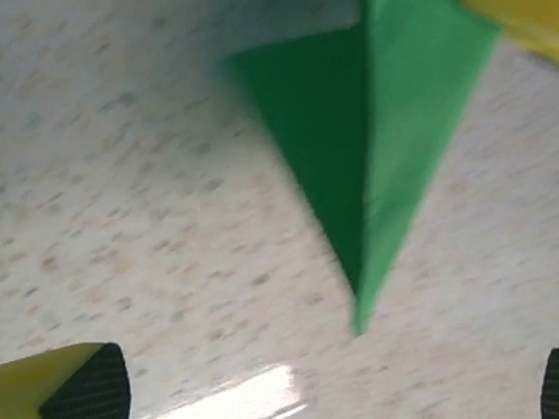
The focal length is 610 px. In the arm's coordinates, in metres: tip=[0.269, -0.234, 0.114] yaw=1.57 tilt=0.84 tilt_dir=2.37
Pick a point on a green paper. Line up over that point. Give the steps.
Green paper: pixel (362, 102)
Going straight down, the gripper lands at: (111, 295)
Gap right in the picture: about 0.034 m
Gap up in the picture: about 0.051 m
Picture right, in the arm's axes = (cos(yaw), sin(yaw)) = (cos(1.57), sin(1.57)) = (0.001, 1.000)
Picture up, in the arm's axes = (-sin(yaw), cos(yaw)) = (-1.000, 0.001)
Move = gap right * picture right + gap up * picture up = 0.034 * (0.001, 1.000) + 0.051 * (-1.000, 0.001) = (-0.051, 0.034) m
Target = tip + move = (0.269, -0.234) + (-0.051, 0.034) = (0.218, -0.200) m
Length of the move = sqrt((-0.051)^2 + 0.034^2) = 0.061 m
Lined up before the move (within 0.02 m)? 0.061 >= 0.02, so no
